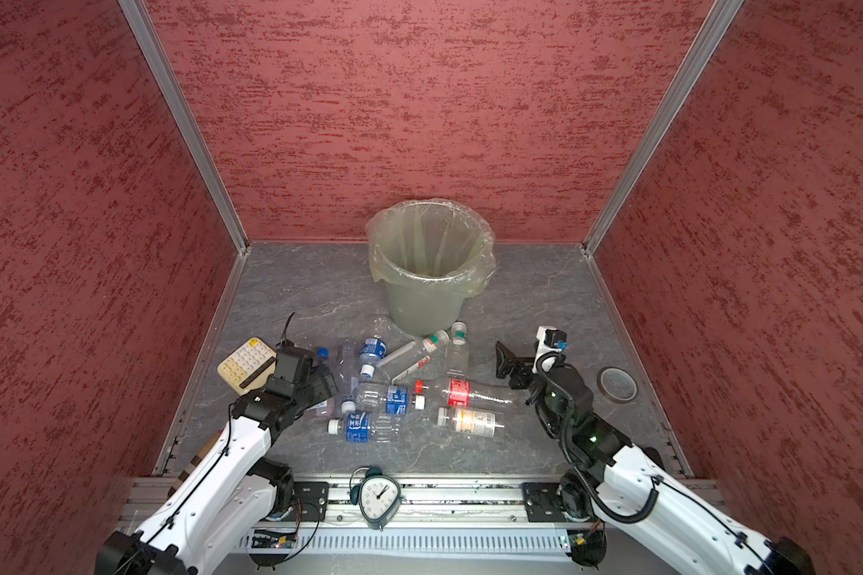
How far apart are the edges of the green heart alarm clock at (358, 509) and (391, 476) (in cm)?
8.4
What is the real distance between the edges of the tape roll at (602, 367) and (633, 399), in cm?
9.7
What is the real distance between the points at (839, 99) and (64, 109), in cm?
124.1
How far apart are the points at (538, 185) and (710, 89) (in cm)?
41.4
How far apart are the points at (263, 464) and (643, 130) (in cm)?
118.7
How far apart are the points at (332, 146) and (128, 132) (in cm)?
44.6
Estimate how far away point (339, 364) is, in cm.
91.7
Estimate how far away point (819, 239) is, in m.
0.587
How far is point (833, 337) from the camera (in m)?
0.568
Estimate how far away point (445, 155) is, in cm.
100.5
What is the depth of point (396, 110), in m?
0.905
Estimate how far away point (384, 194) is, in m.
1.113
